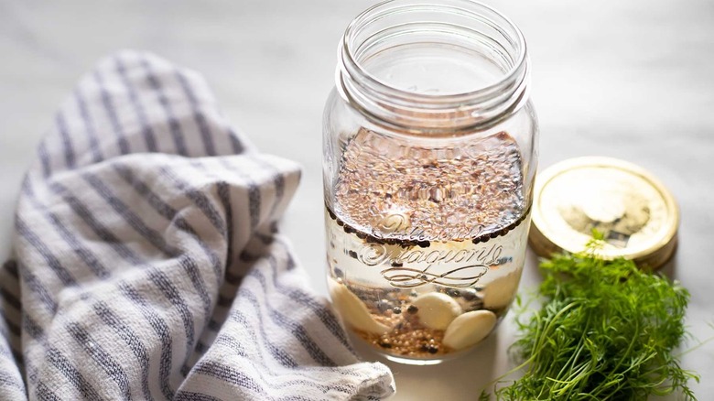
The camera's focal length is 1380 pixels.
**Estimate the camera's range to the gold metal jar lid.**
26.4 inches

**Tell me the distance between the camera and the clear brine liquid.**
22.7 inches

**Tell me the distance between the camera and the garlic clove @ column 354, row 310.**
24.2 inches

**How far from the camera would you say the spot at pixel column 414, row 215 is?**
22.8 inches

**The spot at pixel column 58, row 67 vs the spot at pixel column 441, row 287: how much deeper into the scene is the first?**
7.4 inches

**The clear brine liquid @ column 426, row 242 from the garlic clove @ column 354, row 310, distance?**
2.3 inches

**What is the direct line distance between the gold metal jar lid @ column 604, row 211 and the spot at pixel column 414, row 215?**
5.3 inches

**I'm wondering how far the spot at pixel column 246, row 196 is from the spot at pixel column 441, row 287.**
4.4 inches

